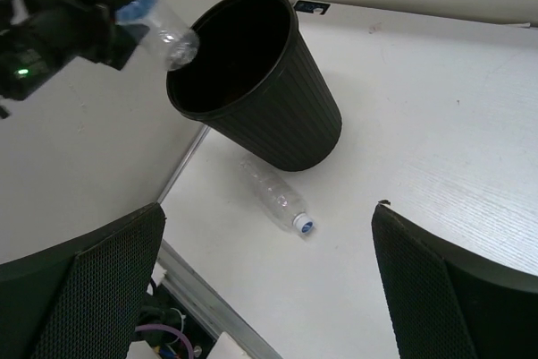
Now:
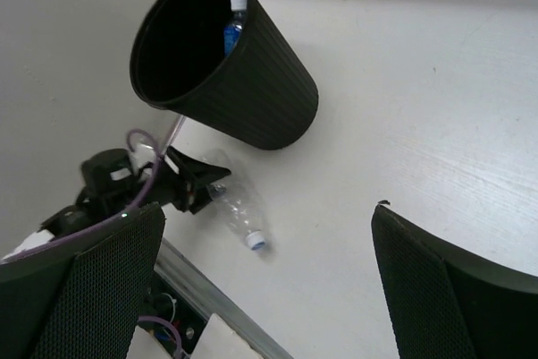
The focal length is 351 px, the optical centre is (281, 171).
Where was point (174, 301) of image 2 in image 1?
[183, 317]
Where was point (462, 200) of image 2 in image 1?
[486, 228]
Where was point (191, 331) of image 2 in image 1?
[199, 349]
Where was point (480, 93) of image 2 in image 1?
[503, 126]
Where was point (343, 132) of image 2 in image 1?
[366, 157]
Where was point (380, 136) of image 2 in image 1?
[403, 162]
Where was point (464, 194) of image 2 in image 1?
[488, 223]
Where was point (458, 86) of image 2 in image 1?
[481, 119]
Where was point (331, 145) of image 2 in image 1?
[353, 169]
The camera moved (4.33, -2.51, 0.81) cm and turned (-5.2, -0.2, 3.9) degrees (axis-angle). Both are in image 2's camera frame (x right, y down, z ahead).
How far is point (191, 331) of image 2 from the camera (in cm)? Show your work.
Same point in image 1: (199, 349)
Lens distortion: small
With the camera's turn undone = (199, 349) rotated by (5.2, 0.2, -3.9) degrees = (214, 315)
Parallax in x = 214 - 191 = 23 px
Pixels from centre = 214 - 281 = -67 px
Depth = (focal length * move right - pixels from centre * move ahead) / parallax = (351 * 4.33 - (-67) * 0.81) / 23 = (1519.83 - (-54.27)) / 23 = 1574.1 / 23 = 68.4 cm
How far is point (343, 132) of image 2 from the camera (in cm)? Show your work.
Same point in image 1: (366, 157)
Lens distortion: small
With the camera's turn undone = (366, 157) rotated by (5.2, 0.2, -3.9) degrees = (366, 119)
Parallax in x = 366 - 343 = 23 px
Pixels from centre = 366 - 281 = 85 px
Depth = (focal length * move right - pixels from centre * move ahead) / parallax = (351 * 4.33 - 85 * 0.81) / 23 = (1519.83 - 68.85) / 23 = 1450.98 / 23 = 63.1 cm
